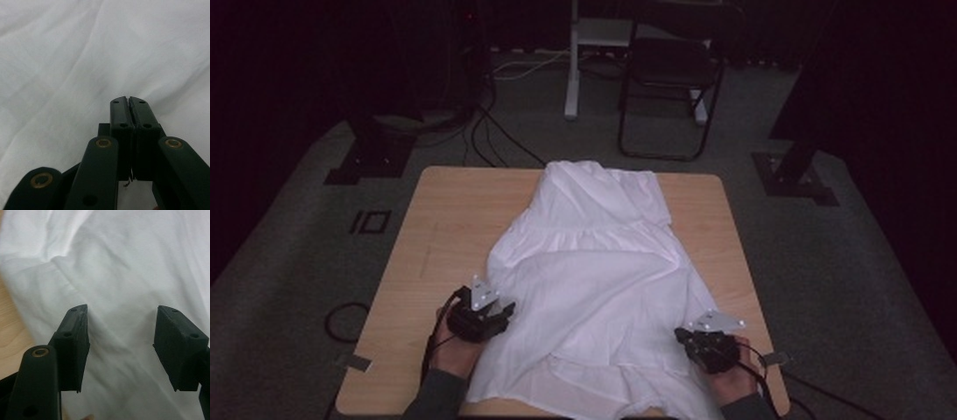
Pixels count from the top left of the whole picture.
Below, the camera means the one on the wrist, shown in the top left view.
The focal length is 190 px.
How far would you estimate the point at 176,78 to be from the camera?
0.165m

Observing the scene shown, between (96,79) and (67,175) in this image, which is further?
(96,79)

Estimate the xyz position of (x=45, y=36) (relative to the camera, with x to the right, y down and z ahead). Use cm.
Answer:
(-5.7, -6.7, 18.5)

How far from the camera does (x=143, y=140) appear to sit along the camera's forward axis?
0.077m

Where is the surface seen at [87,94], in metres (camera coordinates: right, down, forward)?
(-0.016, -0.010, 0.168)

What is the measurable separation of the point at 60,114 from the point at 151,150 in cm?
10.0

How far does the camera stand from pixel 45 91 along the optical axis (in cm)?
16.7

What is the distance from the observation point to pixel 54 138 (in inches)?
6.06

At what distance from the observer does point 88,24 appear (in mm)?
188

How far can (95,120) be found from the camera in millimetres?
162

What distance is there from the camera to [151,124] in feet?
0.261

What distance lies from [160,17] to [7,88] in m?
0.161

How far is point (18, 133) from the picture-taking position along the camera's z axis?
0.156 meters

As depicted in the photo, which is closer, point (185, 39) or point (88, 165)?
point (88, 165)

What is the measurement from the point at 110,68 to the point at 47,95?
0.201ft

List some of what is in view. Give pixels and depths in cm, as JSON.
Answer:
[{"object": "cloth", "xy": [31, 66], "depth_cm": 17.6}]

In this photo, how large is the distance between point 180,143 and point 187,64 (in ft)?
0.390

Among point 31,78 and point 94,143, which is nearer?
point 94,143
